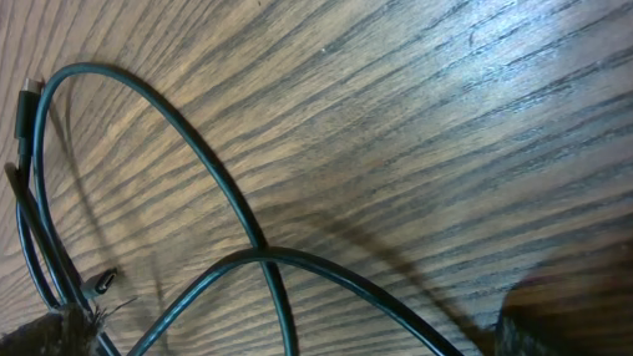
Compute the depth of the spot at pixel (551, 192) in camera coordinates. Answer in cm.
~8.6 cm.
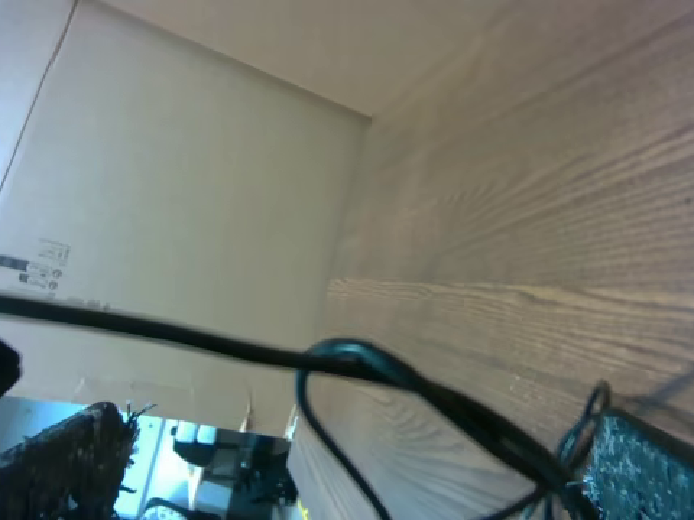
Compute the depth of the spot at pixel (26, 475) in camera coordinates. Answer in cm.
~6.8 cm.
